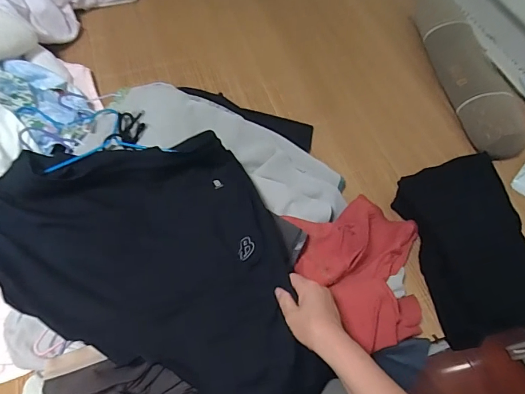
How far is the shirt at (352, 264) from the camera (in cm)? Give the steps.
Edges: (364, 196), (364, 349)
Physical size ≈ 26.6 cm
Size in pixels = 349 − 196 = 153 px
Focal length ≈ 390 px
Distance = focal length × physical size / size in pixels = 390 × 26.6 / 153 = 67.8 cm
